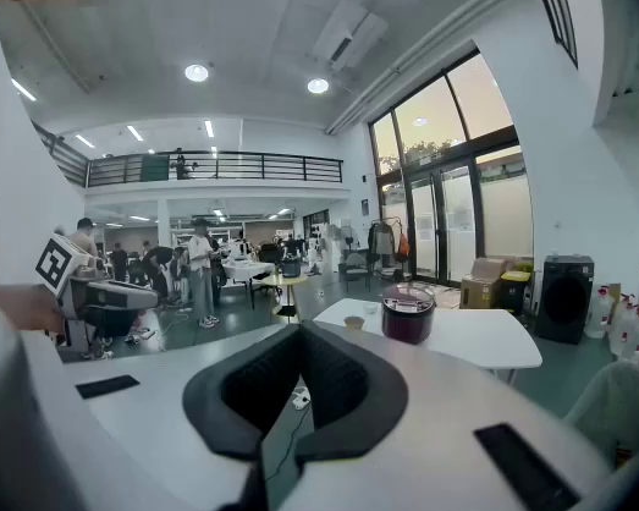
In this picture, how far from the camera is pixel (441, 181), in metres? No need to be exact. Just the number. 3.2
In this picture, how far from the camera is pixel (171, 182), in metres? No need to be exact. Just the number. 3.4
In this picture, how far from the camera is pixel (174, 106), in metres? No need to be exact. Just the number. 3.0
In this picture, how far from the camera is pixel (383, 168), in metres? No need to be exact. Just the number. 4.7
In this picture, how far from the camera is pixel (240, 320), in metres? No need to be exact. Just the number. 2.7
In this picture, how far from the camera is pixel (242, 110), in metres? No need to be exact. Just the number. 3.8
